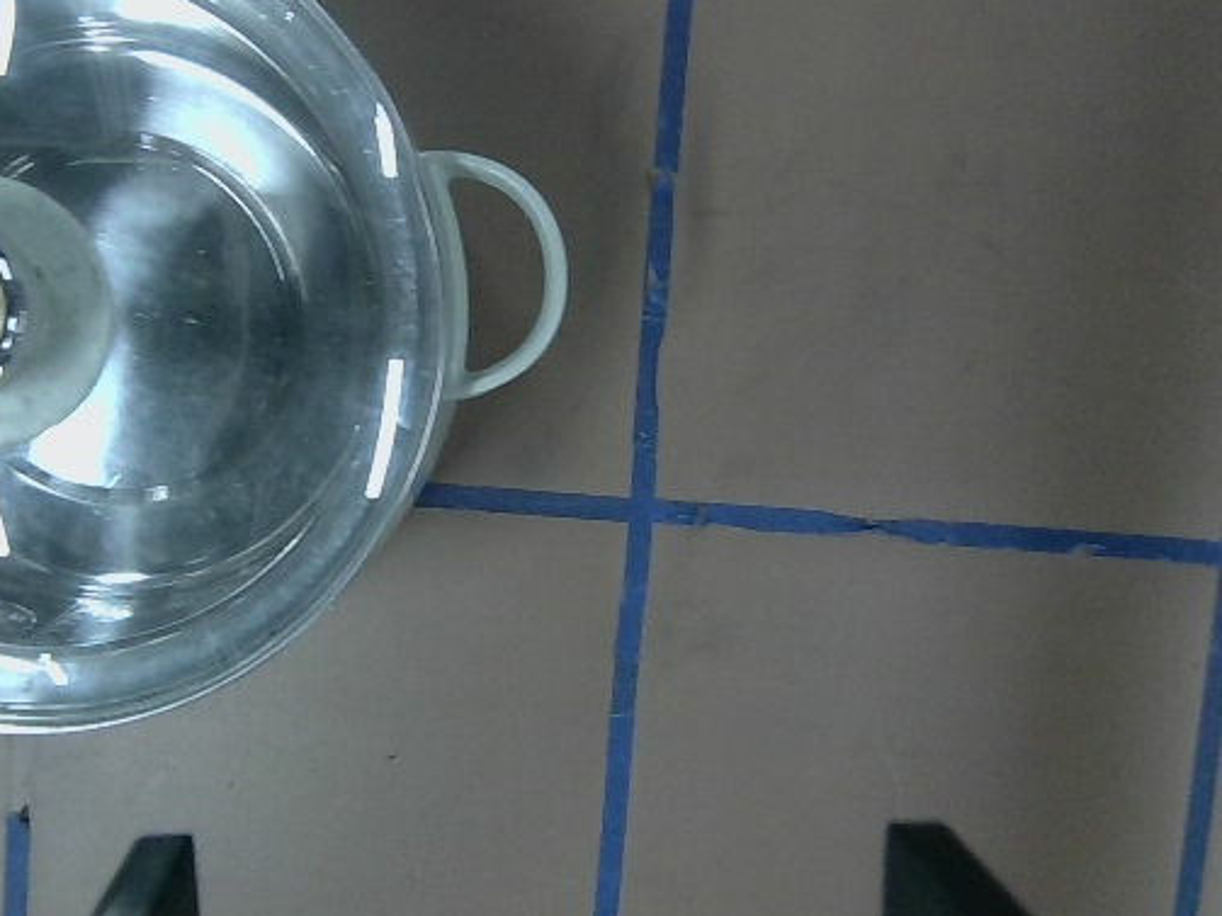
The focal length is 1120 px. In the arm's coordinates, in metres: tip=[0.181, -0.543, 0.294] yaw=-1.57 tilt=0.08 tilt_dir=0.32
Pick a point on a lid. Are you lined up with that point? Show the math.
Lid: at (59, 334)
Going straight down, the gripper lands at: (502, 576)
Offset right in the picture ~ -0.113 m
Offset up in the picture ~ 0.087 m
Picture right, in the arm's axes = (cos(yaw), sin(yaw)) = (cos(-1.57), sin(-1.57)) = (0.001, -1.000)
Picture up, in the arm's axes = (-sin(yaw), cos(yaw)) = (1.000, 0.001)
Move = offset right * picture right + offset up * picture up = -0.113 * (0.001, -1.000) + 0.087 * (1.000, 0.001) = (0.087, 0.113) m
New position = tip + move = (0.181, -0.543) + (0.087, 0.113) = (0.268, -0.430) m
Distance to move = sqrt(0.087**2 + 0.113**2) = 0.143 m
Lined up (within 0.02 m)? 0.143 >= 0.02, so no
